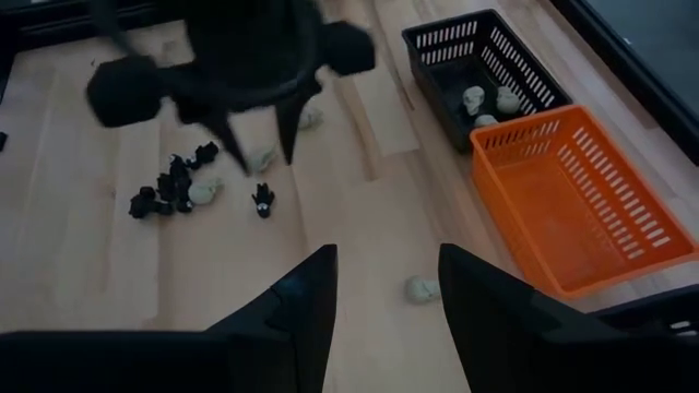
fingertip-to-orange basket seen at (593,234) lateral offset = right by 21 cm
